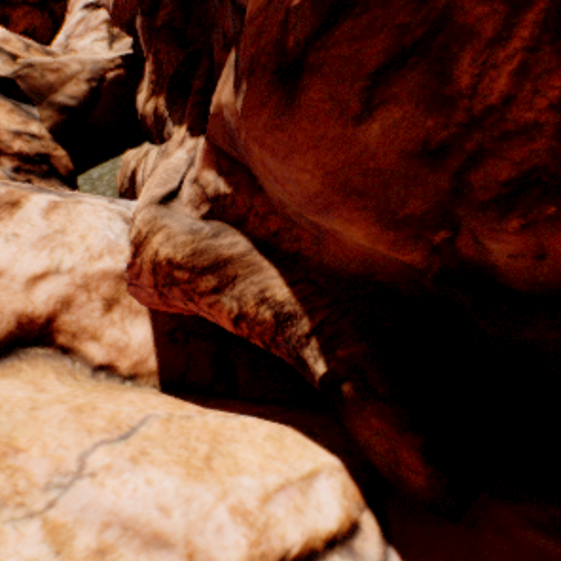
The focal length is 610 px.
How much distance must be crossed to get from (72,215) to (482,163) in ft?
30.8

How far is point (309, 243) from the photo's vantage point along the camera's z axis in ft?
26.8

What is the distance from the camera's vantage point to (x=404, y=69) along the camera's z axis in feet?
17.5

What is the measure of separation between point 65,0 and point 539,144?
1258 inches

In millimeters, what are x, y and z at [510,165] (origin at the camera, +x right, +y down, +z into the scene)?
(1953, -991, 5015)

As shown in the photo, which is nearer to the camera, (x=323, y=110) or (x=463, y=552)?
(x=323, y=110)

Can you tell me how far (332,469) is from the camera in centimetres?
762

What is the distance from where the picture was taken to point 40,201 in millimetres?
12641

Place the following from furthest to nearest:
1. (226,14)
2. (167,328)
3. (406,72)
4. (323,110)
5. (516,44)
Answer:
(167,328) → (226,14) → (323,110) → (406,72) → (516,44)

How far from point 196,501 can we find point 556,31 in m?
6.05

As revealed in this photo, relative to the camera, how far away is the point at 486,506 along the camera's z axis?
22.4ft

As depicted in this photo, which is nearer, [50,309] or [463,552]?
[463,552]

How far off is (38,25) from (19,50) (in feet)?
35.5

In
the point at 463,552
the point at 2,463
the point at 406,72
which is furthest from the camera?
the point at 2,463

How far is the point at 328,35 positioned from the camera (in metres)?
5.77

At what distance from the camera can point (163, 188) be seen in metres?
10.0

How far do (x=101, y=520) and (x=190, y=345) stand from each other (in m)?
4.09

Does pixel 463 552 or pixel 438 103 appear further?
pixel 463 552

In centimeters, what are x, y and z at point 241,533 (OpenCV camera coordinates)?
(-41, 269, 689)

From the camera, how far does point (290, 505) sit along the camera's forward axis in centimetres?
719

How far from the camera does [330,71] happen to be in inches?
225

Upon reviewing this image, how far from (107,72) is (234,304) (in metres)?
14.8

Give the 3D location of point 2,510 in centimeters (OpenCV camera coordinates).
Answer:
(-311, 254, 720)
